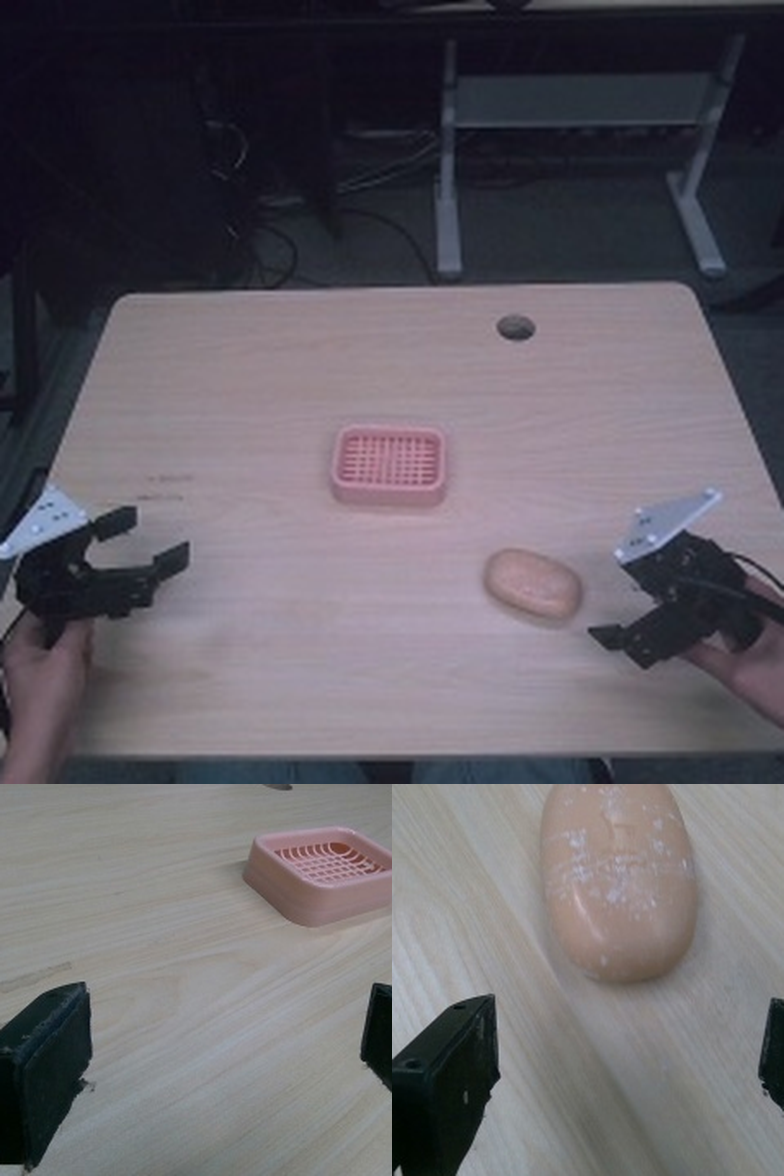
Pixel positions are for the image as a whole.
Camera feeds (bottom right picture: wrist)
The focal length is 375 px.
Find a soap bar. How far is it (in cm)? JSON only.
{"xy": [619, 879], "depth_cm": 13.4}
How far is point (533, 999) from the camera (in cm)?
15.1
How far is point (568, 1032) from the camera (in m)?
0.148
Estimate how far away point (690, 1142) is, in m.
0.138
